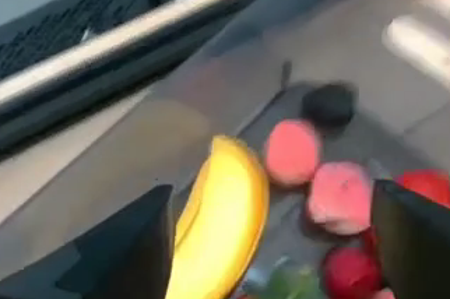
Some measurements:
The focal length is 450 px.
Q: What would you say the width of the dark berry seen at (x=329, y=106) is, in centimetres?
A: 2.8 cm, roughly.
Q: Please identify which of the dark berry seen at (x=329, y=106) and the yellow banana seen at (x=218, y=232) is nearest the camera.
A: The yellow banana, I think.
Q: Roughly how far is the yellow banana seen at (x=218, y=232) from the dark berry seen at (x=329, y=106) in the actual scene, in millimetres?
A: roughly 93 mm
